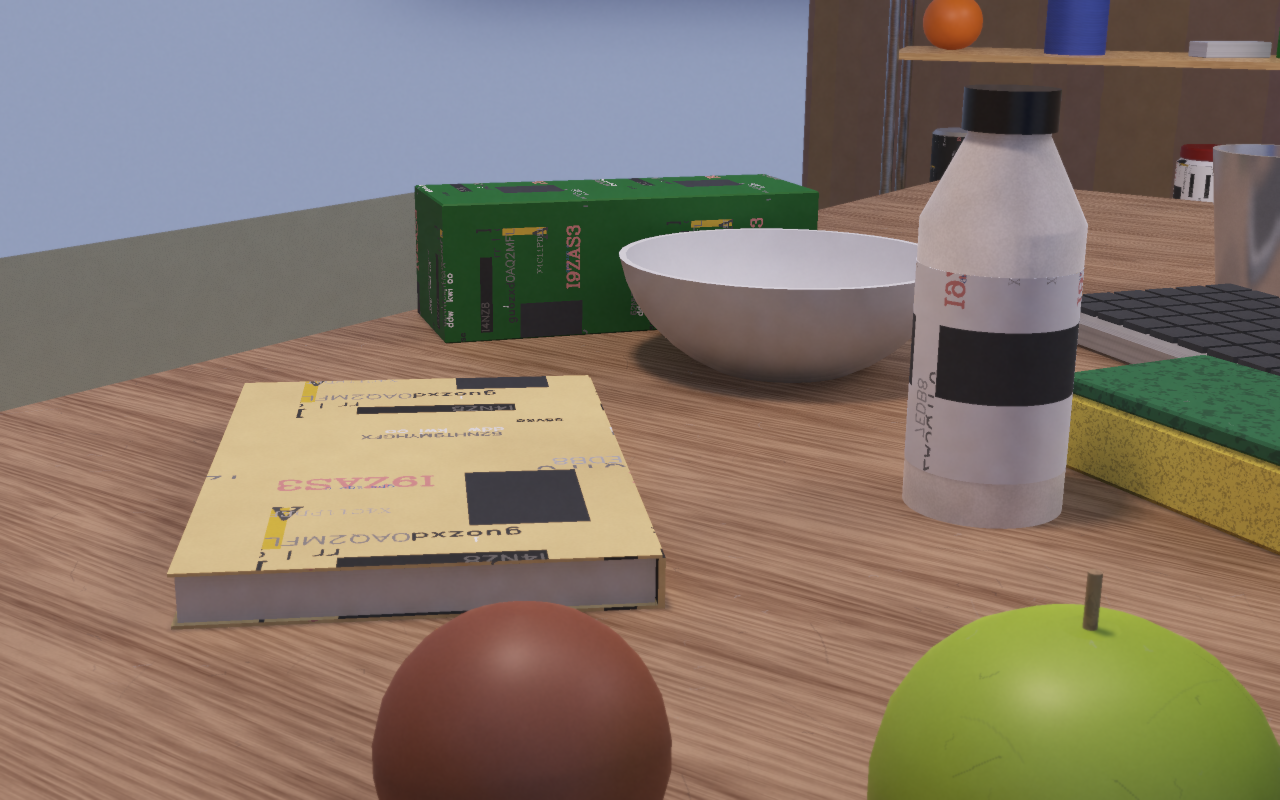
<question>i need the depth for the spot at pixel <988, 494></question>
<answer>Somewhere near 49.4cm.</answer>
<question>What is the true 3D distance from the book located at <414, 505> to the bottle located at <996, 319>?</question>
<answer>approx 18.7cm</answer>
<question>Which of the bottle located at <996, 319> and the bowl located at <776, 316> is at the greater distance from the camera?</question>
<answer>Farther: the bowl</answer>
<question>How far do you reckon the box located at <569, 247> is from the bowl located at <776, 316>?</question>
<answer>14.8cm</answer>
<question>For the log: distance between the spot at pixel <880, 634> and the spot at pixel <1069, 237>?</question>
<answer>The distance is about 14.5cm.</answer>
